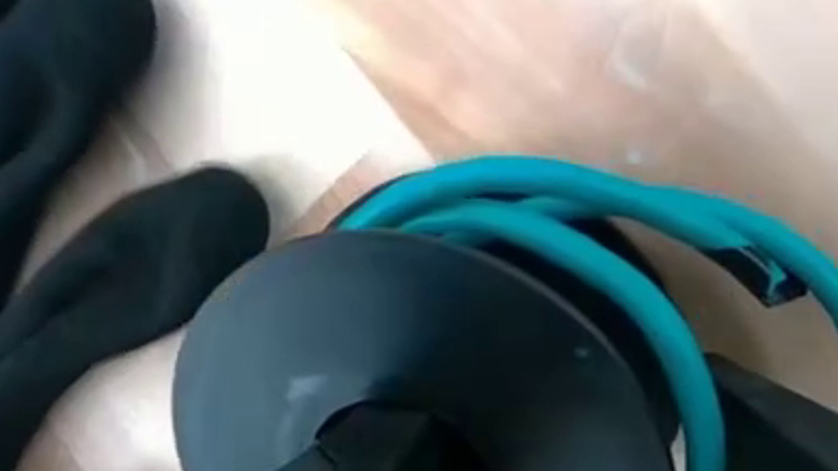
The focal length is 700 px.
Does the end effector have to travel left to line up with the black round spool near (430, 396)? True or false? True
